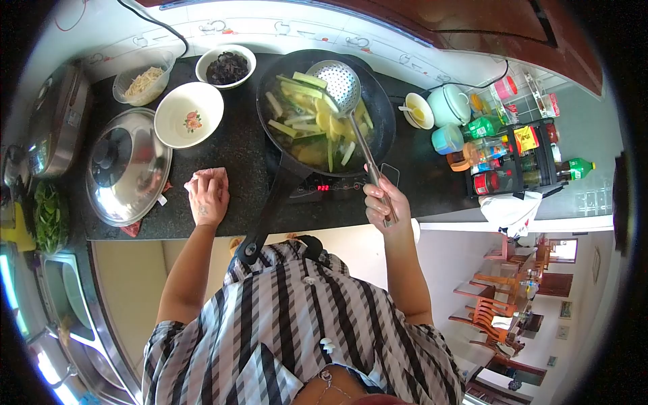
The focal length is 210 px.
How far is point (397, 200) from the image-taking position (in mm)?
354

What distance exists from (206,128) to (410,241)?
21.92 inches

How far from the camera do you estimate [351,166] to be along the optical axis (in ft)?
1.597

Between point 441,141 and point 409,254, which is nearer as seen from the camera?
point 409,254

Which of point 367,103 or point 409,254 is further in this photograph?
point 367,103

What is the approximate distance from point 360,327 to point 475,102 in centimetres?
110.5

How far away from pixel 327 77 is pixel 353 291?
48.1 cm

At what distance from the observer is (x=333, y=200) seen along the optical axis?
587 millimetres

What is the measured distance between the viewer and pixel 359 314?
0.210m

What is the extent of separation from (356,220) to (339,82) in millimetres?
383

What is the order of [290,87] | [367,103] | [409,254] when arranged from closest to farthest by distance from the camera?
[409,254] → [290,87] → [367,103]

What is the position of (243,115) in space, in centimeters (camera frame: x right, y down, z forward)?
(-18.9, -24.5, 51.3)

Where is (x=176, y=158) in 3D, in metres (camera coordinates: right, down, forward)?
(-0.358, -0.120, 0.454)

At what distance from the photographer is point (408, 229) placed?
35.9 cm

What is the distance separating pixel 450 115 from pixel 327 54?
58.9 cm

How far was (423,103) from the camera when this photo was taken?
679 millimetres

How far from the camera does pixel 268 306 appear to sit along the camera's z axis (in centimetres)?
20.3

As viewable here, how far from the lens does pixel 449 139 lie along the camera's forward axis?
2.095ft

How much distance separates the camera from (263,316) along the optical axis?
7.55 inches

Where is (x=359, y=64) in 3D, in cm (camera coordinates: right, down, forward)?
(13.3, -38.8, 47.0)

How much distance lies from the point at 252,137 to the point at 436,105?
2.419ft

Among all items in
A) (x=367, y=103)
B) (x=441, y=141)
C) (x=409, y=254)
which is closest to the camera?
(x=409, y=254)
